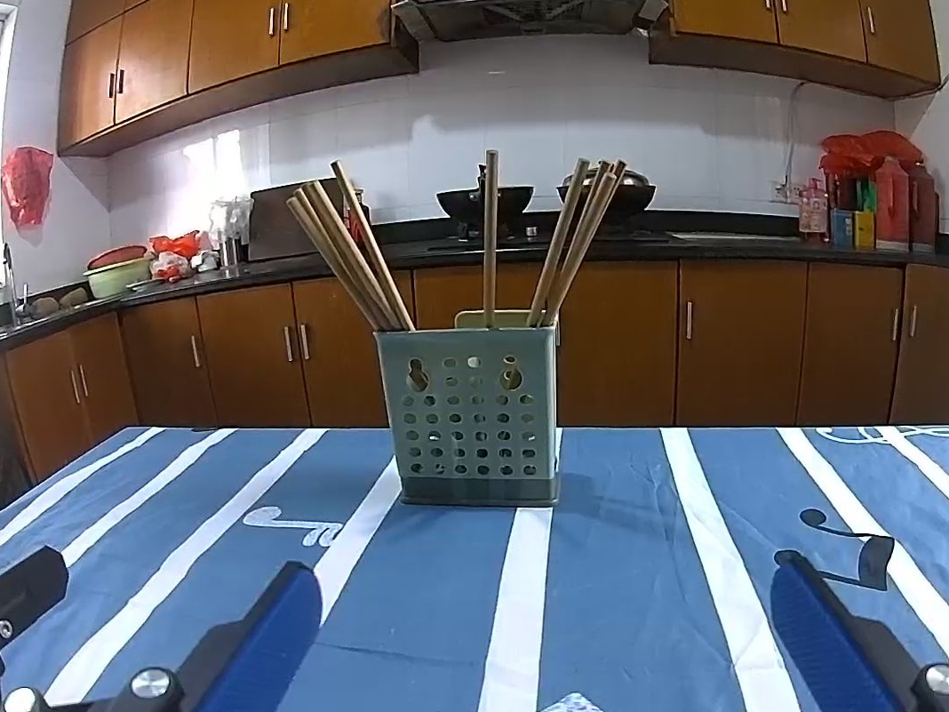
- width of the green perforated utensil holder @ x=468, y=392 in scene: 128 millimeters
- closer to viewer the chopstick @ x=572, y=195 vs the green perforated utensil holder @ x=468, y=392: the chopstick
